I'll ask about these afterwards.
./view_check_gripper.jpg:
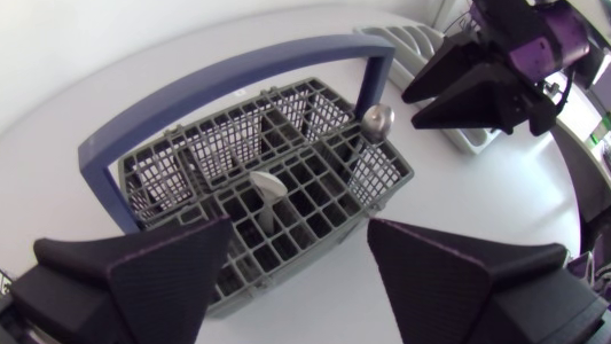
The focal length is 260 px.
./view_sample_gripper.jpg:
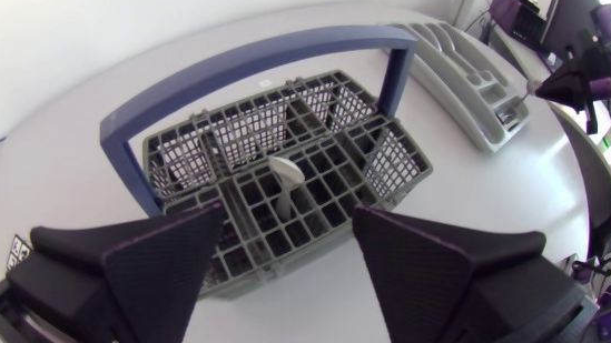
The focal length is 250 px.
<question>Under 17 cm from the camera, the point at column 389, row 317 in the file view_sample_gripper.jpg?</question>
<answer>yes</answer>
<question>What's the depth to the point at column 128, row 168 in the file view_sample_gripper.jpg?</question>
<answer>~10.7 cm</answer>
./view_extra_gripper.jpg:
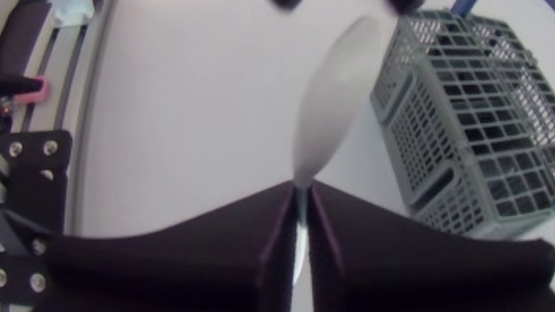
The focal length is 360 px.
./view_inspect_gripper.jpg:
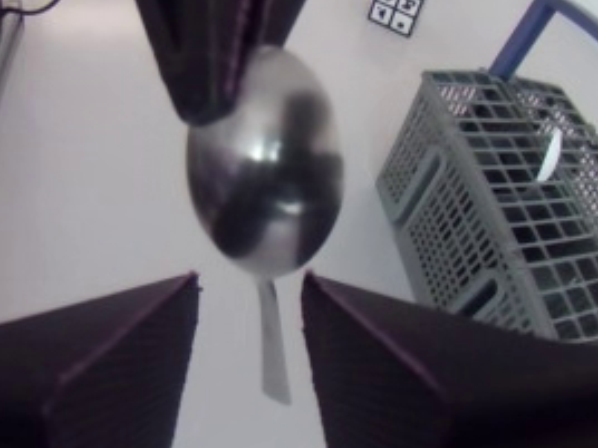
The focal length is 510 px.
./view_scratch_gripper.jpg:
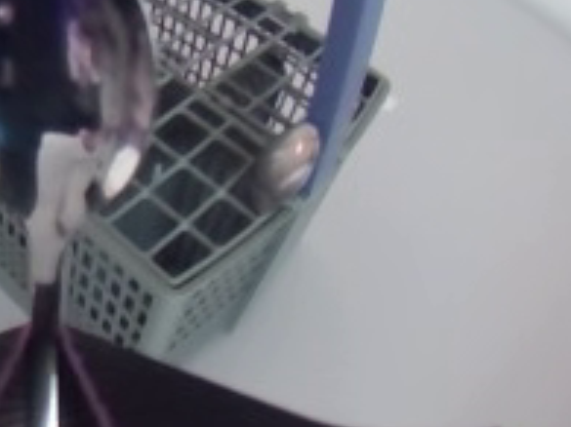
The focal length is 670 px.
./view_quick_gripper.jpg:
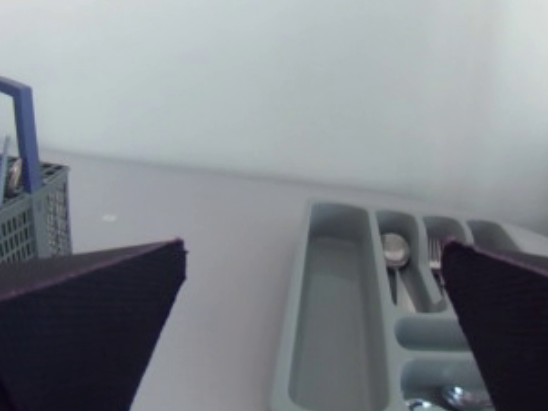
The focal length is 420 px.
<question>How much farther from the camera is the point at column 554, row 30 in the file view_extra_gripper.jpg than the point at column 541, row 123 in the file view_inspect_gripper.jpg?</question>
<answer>21.3 cm</answer>
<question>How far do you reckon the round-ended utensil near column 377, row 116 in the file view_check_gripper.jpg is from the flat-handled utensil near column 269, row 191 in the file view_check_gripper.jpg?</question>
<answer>~11.3 cm</answer>
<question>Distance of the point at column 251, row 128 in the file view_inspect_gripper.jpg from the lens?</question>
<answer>~8.7 cm</answer>
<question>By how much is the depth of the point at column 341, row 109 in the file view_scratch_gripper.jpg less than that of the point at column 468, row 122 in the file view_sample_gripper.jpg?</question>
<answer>15.8 cm</answer>
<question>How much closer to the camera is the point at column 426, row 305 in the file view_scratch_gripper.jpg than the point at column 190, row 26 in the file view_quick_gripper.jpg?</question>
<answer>35.2 cm</answer>
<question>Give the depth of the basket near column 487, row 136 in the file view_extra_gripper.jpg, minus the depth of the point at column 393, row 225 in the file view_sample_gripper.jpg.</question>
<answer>17.0 cm</answer>
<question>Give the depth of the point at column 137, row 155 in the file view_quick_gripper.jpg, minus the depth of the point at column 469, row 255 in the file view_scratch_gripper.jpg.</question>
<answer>41.7 cm</answer>
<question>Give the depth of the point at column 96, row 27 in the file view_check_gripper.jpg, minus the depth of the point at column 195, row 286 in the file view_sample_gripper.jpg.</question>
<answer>26.0 cm</answer>
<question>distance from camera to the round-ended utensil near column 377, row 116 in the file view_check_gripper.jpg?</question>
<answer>~21.4 cm</answer>
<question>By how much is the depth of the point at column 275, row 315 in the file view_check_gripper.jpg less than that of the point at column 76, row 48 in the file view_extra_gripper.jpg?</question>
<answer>10.9 cm</answer>
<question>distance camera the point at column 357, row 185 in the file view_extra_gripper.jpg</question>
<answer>~34.4 cm</answer>
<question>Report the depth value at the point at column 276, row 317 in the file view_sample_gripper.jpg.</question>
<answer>~23.5 cm</answer>
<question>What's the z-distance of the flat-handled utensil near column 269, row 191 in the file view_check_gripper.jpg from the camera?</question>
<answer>~18.0 cm</answer>
